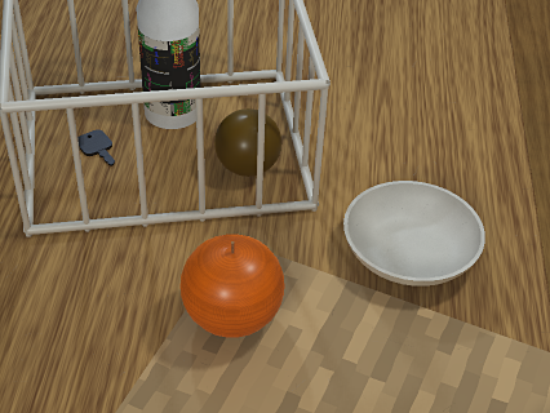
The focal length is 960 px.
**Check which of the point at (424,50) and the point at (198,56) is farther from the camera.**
The point at (424,50)

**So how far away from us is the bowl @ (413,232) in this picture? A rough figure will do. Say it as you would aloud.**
Seventy-eight centimetres

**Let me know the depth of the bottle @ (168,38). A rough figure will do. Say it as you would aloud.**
Eighty centimetres

